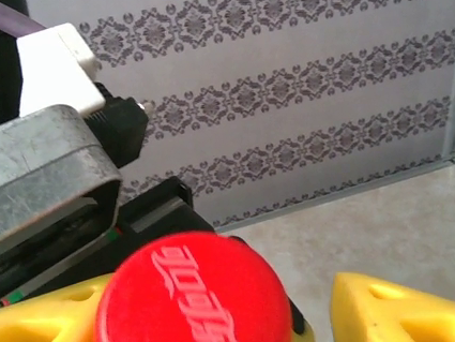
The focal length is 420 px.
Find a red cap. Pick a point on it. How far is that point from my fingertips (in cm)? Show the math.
Where the fingertips would meet: at (233, 293), depth ≈ 9.3 cm
Red cap: at (193, 317), depth ≈ 6.0 cm
Ahead = object depth - fingertip depth = 6.0 - 9.3 = -3.3 cm
Right of the fingertips ≈ -0.6 cm
Down from the fingertips ≈ -0.9 cm
Distance = sqrt(ahead^2 + right^2 + down^2) = sqrt((-3.3)^2 + (-0.6)^2 + (-0.9)^2) = 3.5 cm
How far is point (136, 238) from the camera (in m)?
0.146
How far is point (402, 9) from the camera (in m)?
0.679
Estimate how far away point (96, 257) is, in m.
0.137
